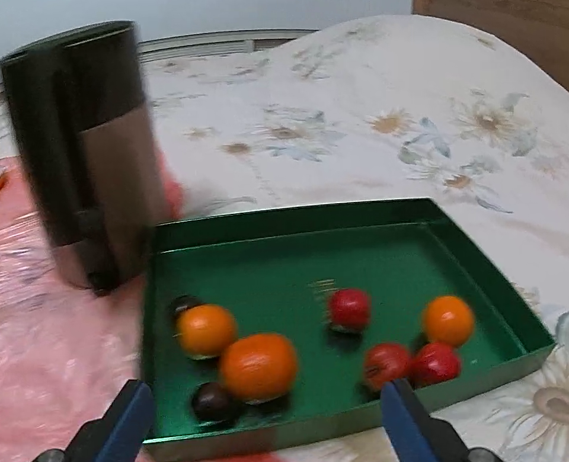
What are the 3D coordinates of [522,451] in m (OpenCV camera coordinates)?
(0.160, 0.135, 0.168)

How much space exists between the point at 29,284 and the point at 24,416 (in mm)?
175

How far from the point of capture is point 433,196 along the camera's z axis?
0.436m

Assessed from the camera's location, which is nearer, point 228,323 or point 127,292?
point 228,323

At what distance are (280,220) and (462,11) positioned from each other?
1438mm

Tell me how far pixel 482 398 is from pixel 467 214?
0.831 ft

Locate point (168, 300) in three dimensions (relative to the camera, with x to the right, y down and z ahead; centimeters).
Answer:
(-9.7, 5.7, 28.9)

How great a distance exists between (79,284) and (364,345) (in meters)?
0.268

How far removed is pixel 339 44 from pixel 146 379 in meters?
0.978

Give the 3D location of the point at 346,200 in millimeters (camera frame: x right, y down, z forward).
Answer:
(71, -36, 415)

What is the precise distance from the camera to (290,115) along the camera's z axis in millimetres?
683

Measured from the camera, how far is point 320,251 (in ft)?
1.146

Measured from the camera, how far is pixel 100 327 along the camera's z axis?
0.260 m

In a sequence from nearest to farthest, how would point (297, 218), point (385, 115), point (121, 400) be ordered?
point (121, 400) < point (297, 218) < point (385, 115)

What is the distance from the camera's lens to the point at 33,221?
1.301ft

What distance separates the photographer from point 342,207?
0.372 meters

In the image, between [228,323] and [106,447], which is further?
[228,323]

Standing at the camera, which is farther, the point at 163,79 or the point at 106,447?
the point at 163,79

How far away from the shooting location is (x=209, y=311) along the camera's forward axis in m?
0.235

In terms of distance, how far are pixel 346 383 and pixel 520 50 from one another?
127.4cm

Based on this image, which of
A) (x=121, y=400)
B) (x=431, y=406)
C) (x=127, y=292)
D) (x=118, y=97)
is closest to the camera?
(x=121, y=400)

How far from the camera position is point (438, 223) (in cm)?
37.2

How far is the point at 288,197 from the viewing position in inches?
16.56
